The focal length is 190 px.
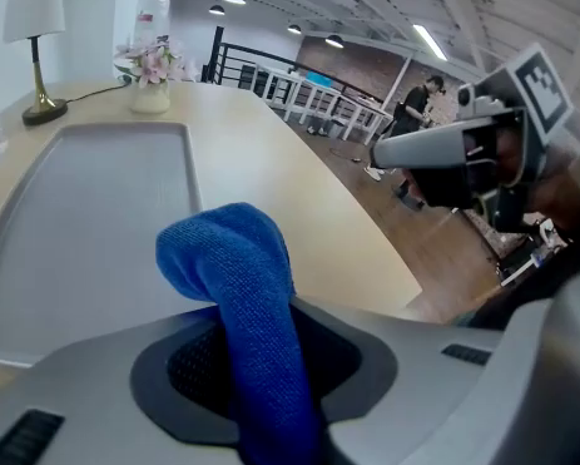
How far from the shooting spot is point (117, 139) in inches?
8.83

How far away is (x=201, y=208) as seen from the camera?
0.201 metres

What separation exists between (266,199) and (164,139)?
22.3cm

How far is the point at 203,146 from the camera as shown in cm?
32.7

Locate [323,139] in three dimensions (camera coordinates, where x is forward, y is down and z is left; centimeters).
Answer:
(299.8, -155.3, -61.2)

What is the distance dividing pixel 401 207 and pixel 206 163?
270.9cm

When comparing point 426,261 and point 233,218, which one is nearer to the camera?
point 233,218

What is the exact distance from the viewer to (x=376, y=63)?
3.833 metres

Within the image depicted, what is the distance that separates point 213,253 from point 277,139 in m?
0.454

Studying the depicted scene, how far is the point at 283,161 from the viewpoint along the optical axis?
398 mm

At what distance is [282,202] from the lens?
1.011 feet

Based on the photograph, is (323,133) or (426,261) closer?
(426,261)

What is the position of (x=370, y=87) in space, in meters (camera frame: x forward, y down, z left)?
(4.218, -3.858, -2.360)

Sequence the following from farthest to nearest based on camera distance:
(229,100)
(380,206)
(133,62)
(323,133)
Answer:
1. (323,133)
2. (380,206)
3. (229,100)
4. (133,62)

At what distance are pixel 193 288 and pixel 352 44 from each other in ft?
22.506

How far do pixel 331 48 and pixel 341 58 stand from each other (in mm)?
526

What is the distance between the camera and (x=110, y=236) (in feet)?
0.486

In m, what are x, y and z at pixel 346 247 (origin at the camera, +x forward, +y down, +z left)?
(0.299, 0.024, -0.088)

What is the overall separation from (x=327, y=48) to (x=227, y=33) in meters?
3.114

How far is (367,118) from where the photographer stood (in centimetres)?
394.7

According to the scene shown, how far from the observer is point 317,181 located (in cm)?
39.5

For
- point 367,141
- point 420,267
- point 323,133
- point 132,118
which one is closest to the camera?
point 132,118

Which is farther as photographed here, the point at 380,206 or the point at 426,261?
the point at 380,206
